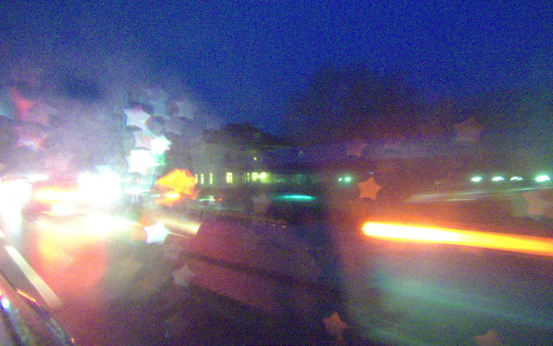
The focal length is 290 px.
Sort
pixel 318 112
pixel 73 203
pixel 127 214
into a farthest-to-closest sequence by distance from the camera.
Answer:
1. pixel 127 214
2. pixel 73 203
3. pixel 318 112

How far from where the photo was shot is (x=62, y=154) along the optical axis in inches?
344

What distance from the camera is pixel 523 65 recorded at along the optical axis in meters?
1.66

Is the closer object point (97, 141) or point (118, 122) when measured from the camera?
point (97, 141)

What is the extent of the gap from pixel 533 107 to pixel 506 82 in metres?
0.19

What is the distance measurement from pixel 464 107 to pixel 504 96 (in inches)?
7.9

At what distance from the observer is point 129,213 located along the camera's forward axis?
1275 cm

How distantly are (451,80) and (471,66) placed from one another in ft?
0.62

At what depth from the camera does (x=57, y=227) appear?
865cm

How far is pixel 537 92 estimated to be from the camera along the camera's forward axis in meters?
1.53

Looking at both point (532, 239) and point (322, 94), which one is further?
point (322, 94)

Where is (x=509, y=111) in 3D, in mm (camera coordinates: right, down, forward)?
(1360, -337, 1647)

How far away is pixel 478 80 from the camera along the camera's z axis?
5.46 feet

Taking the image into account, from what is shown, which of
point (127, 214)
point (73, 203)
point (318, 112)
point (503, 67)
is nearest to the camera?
point (503, 67)

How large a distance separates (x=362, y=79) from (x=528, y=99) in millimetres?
956

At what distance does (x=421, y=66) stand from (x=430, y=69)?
0.33ft

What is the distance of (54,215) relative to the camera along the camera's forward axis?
8.56 metres

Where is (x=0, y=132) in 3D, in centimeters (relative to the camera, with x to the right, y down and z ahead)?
(-306, -43, 324)

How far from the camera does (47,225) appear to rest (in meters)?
8.68

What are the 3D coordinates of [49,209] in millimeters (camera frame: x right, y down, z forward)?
(-6547, 1069, 8469)

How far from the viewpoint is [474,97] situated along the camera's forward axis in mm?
1748

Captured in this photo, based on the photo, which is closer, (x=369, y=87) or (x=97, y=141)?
(x=369, y=87)

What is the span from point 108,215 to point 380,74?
9849 mm
